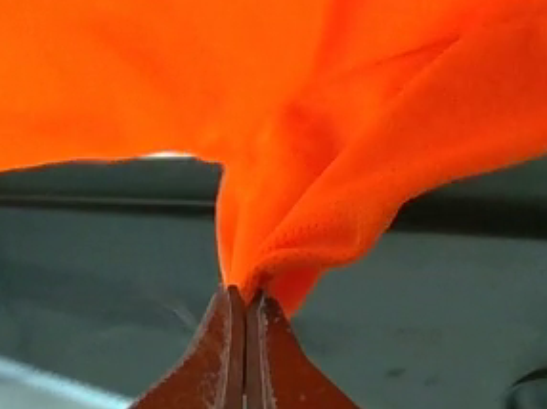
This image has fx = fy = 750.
Operator: If you measured from the camera, would the point at (475, 86) or the point at (282, 43) be closer?
Robot: The point at (475, 86).
Operator: Nearer to camera: the point at (0, 2), or the point at (465, 207)?
Robot: The point at (465, 207).
Operator: Depth comparison between the point at (209, 81) and the point at (50, 301): which is farther?
Robot: The point at (50, 301).
Operator: Distance, the point at (0, 2) to the point at (475, 86) in m?
Robot: ~0.255m.
Operator: Is the point at (259, 308) less than 0.1m out from the lens? (Y/N)
Robot: N.
Operator: Not the pixel distance, the real one: how far is the point at (259, 308) from the point at (465, 207) in m?
Robot: ~0.138m.
